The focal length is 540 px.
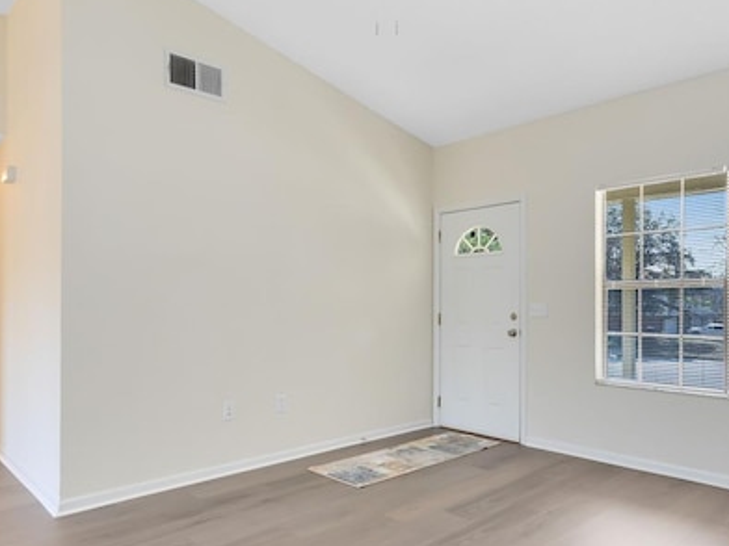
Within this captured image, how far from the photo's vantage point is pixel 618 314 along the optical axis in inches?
150

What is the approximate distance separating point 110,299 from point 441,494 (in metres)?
2.30

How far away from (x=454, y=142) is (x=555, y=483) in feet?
10.3

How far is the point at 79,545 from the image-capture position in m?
2.74

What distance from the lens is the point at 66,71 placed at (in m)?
3.32

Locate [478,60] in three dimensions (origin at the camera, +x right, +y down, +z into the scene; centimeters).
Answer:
(80, -145, 376)

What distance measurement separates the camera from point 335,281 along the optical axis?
176 inches

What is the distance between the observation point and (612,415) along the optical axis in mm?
3711

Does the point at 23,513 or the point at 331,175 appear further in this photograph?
the point at 331,175

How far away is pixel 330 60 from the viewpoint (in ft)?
13.8

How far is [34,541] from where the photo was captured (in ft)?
9.20

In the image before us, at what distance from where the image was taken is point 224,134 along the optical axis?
391 centimetres

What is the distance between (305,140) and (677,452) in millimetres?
3519

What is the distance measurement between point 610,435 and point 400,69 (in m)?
3.10

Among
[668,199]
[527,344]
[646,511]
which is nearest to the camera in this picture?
[646,511]

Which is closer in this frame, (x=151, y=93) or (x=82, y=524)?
(x=82, y=524)

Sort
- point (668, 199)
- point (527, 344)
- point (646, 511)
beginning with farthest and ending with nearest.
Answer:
point (527, 344)
point (668, 199)
point (646, 511)

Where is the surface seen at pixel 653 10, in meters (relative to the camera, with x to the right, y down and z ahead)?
(1.61, -1.45, 2.94)

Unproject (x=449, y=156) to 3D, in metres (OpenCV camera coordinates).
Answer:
(0.82, -1.08, 5.16)

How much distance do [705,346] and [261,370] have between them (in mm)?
3067

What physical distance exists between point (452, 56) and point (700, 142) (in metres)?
1.75

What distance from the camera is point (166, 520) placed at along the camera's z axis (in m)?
3.00
